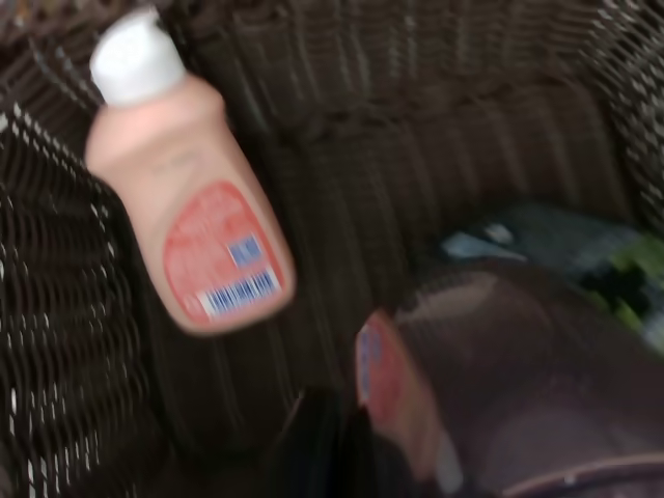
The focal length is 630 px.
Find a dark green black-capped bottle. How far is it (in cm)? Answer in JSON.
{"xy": [581, 254], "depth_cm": 22.6}
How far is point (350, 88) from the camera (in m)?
0.26
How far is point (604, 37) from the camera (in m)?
0.27
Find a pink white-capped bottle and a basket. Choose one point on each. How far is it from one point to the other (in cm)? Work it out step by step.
Pink white-capped bottle: at (192, 218), depth: about 22.1 cm
Basket: at (62, 343), depth: about 22.3 cm
Gap in the image plane: about 6.4 cm
Depth gap = 22.3 - 22.1 = 0.2 cm
Straight-line distance = sqrt(gap in the image plane^2 + depth gap^2) = sqrt(6.4^2 + 0.2^2) = 6.4 cm
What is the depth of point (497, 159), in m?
0.28
